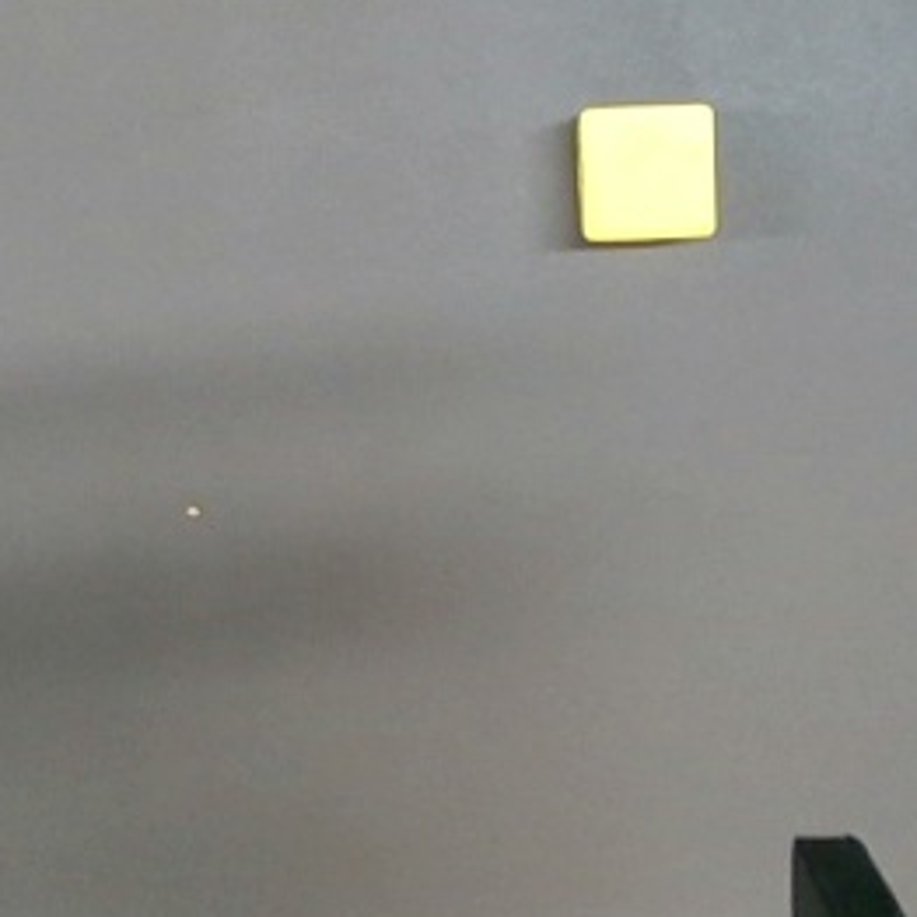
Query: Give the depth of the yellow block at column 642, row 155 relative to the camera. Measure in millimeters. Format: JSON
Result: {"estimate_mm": 503}
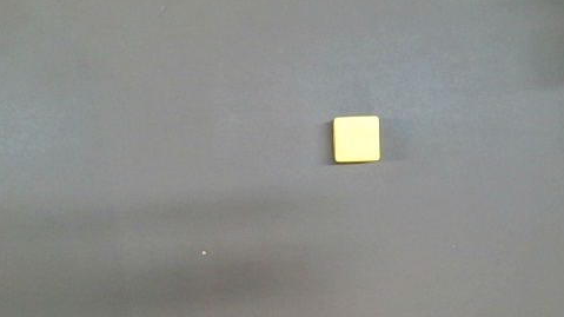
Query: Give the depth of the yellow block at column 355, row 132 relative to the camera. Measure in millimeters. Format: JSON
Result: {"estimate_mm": 503}
